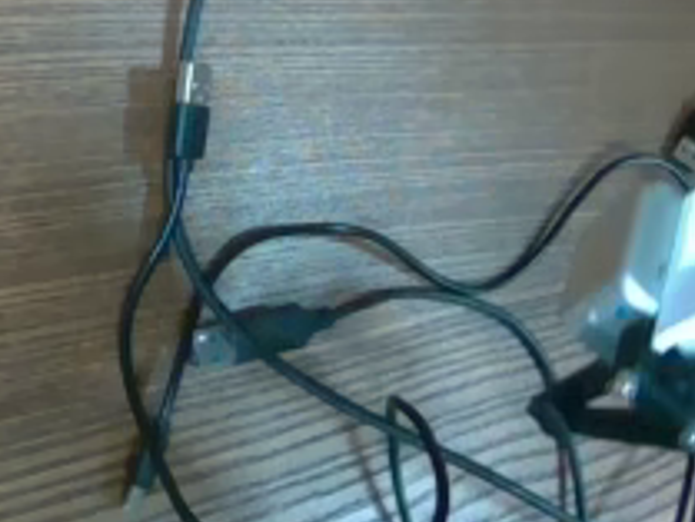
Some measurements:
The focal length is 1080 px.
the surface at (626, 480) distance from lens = 474mm
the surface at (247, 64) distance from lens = 343mm
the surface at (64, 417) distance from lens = 304mm
